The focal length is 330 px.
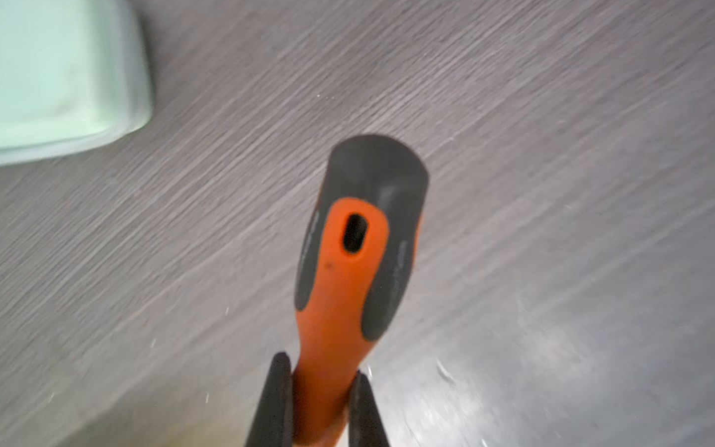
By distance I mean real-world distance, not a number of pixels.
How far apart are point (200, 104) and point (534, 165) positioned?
0.622 feet

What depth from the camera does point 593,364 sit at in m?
0.19

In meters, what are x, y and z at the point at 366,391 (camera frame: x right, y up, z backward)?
(0.002, -0.039, -0.087)

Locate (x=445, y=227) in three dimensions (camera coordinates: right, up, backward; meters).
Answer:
(0.048, -0.001, -0.187)

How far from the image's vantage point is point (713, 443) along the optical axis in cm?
19.1

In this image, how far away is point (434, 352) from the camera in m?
0.20

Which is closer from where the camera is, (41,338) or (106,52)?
(106,52)

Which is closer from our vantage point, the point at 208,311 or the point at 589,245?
the point at 589,245

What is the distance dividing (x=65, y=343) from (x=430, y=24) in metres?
0.30

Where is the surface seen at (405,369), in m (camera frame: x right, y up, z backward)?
(0.027, -0.078, -0.202)

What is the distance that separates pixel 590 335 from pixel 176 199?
9.64 inches

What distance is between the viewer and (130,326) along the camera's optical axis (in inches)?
8.53

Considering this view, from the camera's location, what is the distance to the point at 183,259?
20.5cm

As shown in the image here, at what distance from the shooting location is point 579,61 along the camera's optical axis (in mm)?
168

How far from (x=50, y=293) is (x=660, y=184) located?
366mm

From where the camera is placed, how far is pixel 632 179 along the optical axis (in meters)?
0.17

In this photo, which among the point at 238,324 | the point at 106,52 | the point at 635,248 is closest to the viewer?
the point at 106,52

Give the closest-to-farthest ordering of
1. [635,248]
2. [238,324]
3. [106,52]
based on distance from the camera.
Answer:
[106,52] < [635,248] < [238,324]

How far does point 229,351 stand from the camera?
8.36 inches

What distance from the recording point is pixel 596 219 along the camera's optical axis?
17.9cm

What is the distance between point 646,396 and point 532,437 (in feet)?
0.20

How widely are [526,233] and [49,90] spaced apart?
0.25 meters
